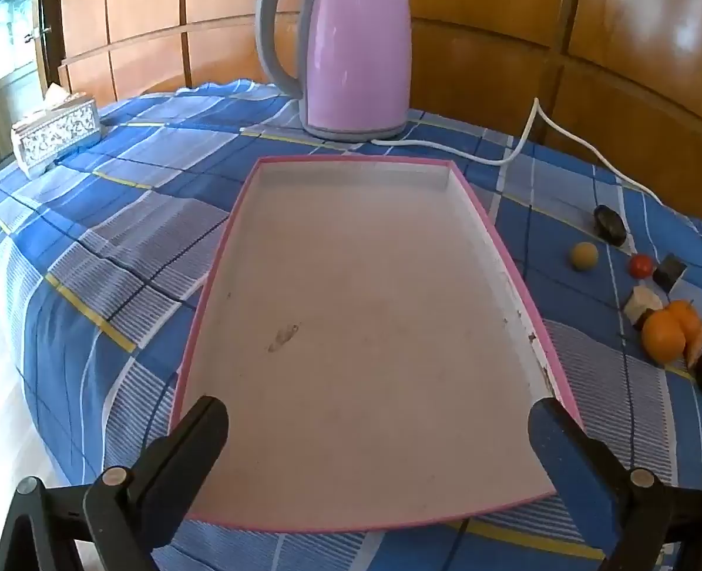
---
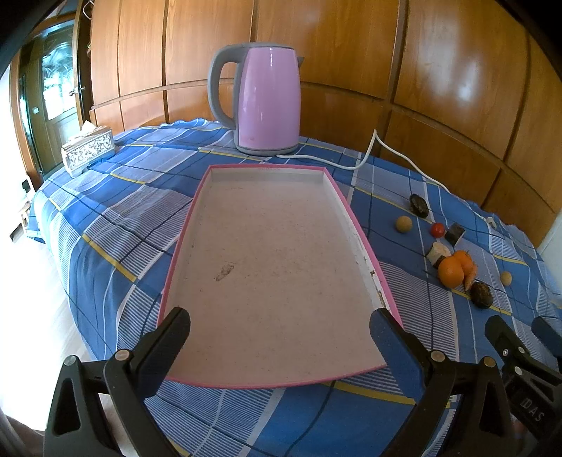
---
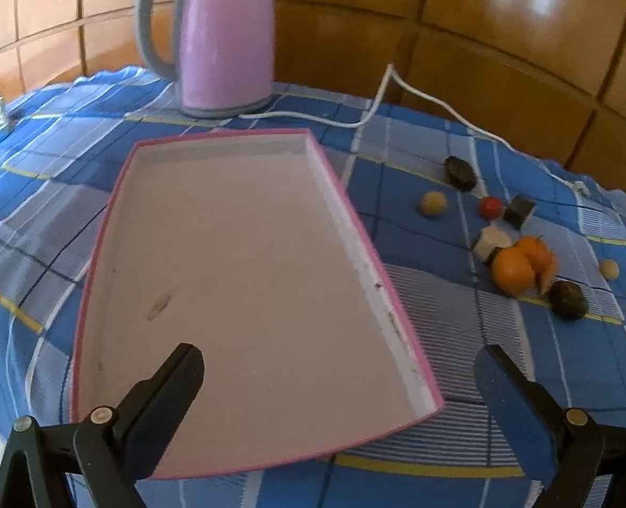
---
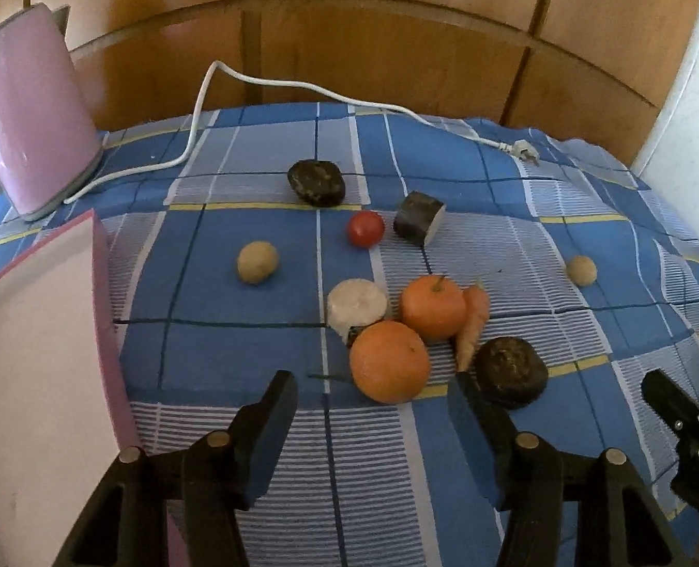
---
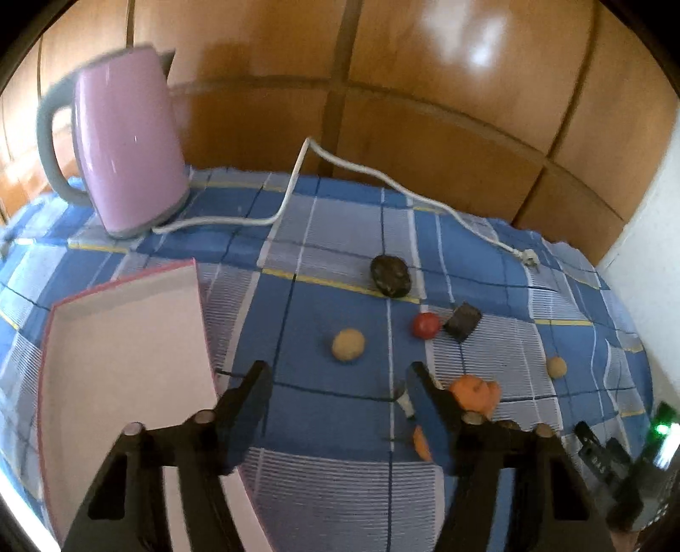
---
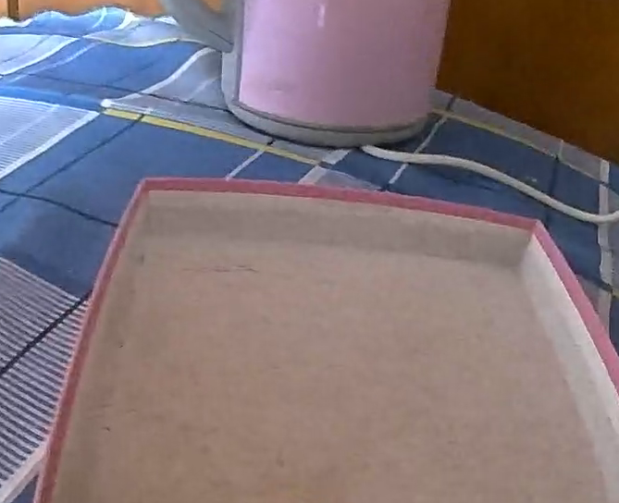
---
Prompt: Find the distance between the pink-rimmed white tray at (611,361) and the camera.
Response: Approximately 19.4 centimetres.

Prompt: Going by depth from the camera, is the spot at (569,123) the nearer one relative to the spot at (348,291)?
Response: No.

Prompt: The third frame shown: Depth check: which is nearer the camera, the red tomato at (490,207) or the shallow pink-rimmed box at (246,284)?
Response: The shallow pink-rimmed box.

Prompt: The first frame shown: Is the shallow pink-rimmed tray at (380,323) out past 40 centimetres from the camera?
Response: No.

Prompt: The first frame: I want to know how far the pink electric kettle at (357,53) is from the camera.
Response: Approximately 35.4 centimetres.

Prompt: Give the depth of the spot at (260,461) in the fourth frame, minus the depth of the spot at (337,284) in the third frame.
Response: -15.9 centimetres.

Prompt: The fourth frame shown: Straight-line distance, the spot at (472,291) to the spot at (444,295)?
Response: Approximately 3.1 centimetres.

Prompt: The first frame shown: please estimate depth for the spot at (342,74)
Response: Approximately 37.1 centimetres.

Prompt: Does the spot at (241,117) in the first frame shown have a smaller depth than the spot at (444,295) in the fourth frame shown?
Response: No.

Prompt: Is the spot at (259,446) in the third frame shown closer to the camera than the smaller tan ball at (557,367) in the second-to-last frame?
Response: Yes.

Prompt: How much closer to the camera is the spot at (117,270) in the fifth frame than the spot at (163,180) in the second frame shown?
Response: 12.4 centimetres.

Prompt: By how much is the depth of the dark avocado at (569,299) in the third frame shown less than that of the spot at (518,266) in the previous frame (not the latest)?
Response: 7.5 centimetres.

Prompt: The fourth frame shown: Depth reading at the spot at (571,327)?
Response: Approximately 19.9 centimetres.

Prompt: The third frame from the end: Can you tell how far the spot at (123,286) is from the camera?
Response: Approximately 18.5 centimetres.

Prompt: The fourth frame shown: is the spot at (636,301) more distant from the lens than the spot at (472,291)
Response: Yes.

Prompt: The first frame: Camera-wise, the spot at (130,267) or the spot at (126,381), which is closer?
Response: The spot at (126,381).

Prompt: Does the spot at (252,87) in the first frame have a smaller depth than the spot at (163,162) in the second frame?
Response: No.

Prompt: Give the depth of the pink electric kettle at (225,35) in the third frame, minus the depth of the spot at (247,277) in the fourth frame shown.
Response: 13.8 centimetres.

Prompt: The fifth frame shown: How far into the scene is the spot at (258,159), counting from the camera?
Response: Approximately 37.9 centimetres.

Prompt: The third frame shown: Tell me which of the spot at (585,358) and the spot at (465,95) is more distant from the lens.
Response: The spot at (465,95).

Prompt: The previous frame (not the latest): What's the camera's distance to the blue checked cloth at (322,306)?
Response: Approximately 24.1 centimetres.

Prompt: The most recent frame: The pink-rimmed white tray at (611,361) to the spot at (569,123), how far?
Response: Approximately 33.9 centimetres.

